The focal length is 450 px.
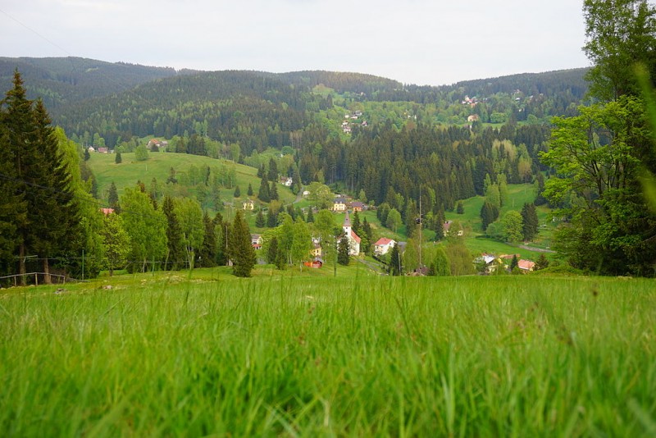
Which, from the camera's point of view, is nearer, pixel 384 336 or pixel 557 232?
pixel 384 336

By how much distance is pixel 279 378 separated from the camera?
171cm

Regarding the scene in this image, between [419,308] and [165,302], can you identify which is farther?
[165,302]

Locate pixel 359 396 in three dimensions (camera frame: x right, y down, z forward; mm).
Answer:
(103, 577, 1475)

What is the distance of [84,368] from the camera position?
176 centimetres

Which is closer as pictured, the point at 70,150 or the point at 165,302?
the point at 165,302

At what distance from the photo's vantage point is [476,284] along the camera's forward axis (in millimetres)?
7250

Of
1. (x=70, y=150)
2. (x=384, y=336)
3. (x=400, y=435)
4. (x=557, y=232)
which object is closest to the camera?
(x=400, y=435)

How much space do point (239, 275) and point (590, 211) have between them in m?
44.6

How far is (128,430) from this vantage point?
1168 mm

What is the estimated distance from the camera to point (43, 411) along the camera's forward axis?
1311 millimetres

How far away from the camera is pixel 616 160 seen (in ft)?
87.1

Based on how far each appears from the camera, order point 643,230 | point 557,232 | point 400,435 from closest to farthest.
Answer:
point 400,435 → point 643,230 → point 557,232

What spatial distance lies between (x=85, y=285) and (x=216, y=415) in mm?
28551

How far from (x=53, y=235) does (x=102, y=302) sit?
125ft

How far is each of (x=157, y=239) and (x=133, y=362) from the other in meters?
60.7

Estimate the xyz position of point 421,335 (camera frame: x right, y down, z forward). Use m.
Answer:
(0.46, 0.57, 2.22)

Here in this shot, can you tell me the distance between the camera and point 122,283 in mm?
28531

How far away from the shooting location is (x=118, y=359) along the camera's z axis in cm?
177

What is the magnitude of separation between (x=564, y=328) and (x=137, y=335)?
203cm

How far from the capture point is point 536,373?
57.3 inches

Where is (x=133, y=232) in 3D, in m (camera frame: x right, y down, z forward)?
(-24.45, 1.70, 57.00)

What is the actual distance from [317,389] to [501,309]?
1.75 meters
